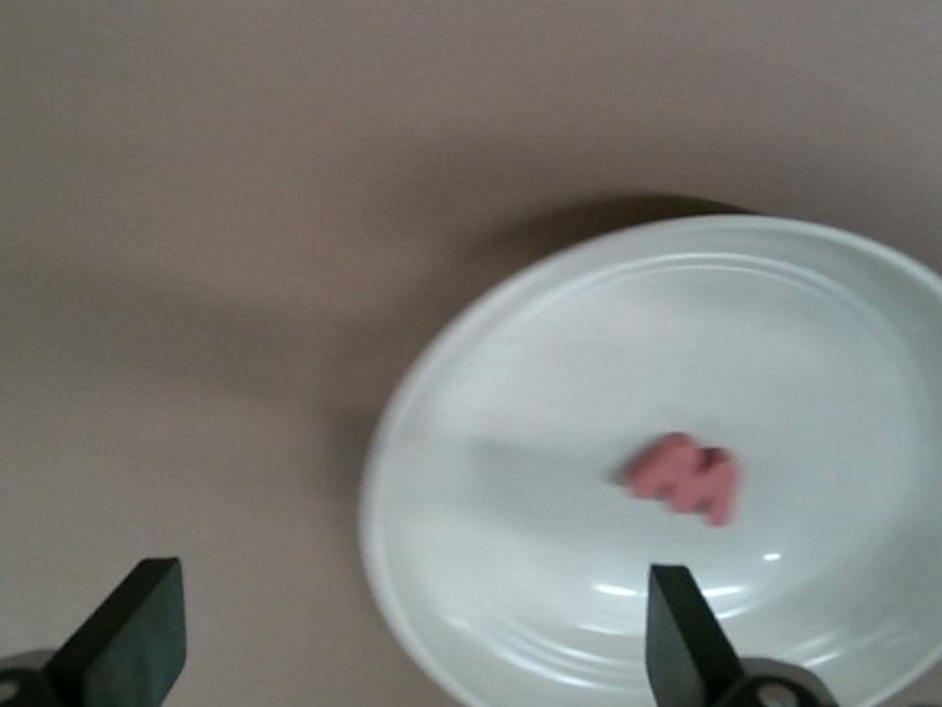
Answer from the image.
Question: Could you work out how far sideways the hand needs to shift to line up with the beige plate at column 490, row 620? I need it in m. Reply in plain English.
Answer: With respect to the gripper tips, the lateral displacement of the beige plate at column 490, row 620 is 0.018m right.

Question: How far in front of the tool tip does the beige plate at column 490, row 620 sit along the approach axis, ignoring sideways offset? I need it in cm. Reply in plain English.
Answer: The remaining forward travel before the fingers are even with the beige plate at column 490, row 620 is 10.3cm.

